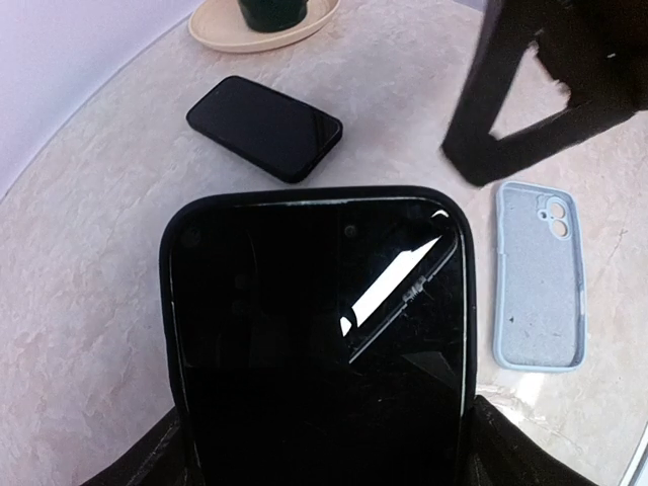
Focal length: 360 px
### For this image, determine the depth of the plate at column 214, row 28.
39.3 cm

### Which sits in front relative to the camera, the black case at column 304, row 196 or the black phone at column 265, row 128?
the black case

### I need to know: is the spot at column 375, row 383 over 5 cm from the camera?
yes

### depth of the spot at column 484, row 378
22.0 cm

